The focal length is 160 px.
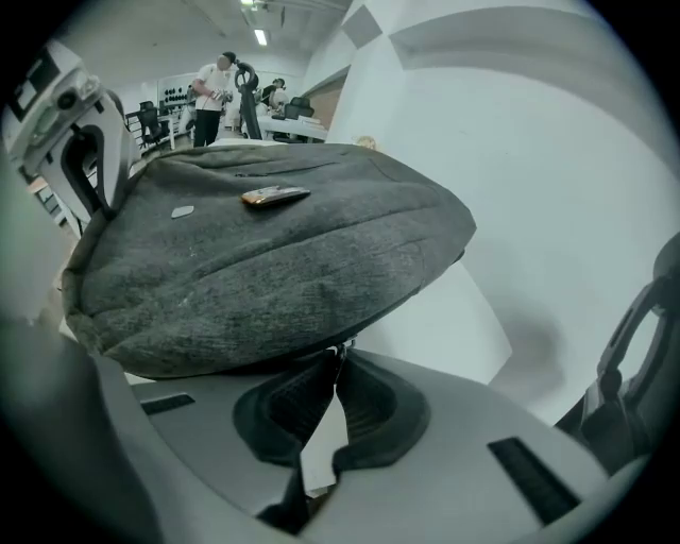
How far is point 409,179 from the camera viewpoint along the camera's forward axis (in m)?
0.202

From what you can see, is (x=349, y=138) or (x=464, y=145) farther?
(x=349, y=138)

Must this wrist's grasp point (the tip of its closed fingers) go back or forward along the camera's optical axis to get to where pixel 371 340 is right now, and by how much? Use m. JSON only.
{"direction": "forward", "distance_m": 0.023}

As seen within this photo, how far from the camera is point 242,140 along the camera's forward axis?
42.4 centimetres

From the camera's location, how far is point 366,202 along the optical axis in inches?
5.24

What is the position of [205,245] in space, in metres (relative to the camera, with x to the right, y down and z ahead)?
(-0.103, -0.018, 0.102)

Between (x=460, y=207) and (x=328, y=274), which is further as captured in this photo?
(x=460, y=207)

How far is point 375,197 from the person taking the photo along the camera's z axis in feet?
0.465

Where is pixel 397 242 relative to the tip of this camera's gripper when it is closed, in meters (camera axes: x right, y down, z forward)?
(0.048, -0.072, 0.000)

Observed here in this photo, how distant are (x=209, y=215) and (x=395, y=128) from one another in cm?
93.8

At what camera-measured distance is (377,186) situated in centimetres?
16.0

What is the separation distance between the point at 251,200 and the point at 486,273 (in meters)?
0.566

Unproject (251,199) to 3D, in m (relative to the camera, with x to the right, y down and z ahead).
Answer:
(-0.087, -0.070, 0.141)

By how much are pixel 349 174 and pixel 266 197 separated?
4.83 inches

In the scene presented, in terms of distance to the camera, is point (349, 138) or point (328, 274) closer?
point (328, 274)

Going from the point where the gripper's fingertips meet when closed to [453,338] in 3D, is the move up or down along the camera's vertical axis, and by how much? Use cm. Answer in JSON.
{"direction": "down", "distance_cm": 2.7}

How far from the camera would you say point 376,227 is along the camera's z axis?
0.411ft

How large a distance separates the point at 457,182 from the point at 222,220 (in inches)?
24.86

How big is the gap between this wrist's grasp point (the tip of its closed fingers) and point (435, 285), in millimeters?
173

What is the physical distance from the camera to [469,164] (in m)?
0.371

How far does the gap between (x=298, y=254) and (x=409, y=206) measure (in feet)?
0.395

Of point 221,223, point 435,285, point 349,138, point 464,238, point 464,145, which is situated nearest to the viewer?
point 221,223

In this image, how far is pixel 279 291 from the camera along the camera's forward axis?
86 mm

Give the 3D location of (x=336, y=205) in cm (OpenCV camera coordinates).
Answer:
(-0.2, -5.1, 12.3)

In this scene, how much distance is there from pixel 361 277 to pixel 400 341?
0.090 metres

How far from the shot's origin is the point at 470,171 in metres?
0.374

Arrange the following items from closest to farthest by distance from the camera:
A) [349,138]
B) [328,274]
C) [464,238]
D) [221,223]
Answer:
[328,274], [221,223], [464,238], [349,138]
